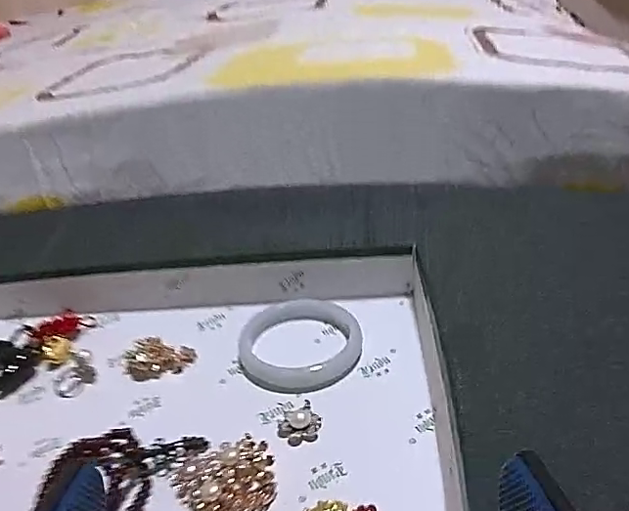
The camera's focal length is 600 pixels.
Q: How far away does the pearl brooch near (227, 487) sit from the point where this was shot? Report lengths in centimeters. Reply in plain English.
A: Looks like 25.4 cm.
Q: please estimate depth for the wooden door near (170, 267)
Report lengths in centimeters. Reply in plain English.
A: I'd need a view that shows the wooden door, and this one doesn't.
